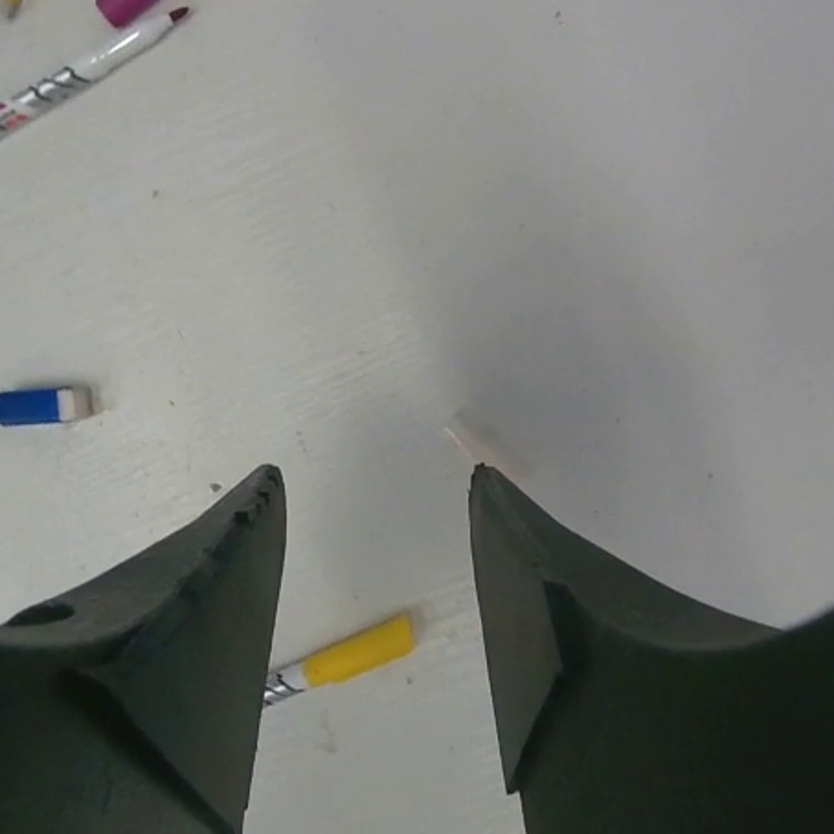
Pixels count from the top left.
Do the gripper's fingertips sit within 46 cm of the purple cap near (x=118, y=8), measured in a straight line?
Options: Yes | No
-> Yes
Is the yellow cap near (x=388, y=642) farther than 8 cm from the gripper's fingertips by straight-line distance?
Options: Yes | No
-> Yes
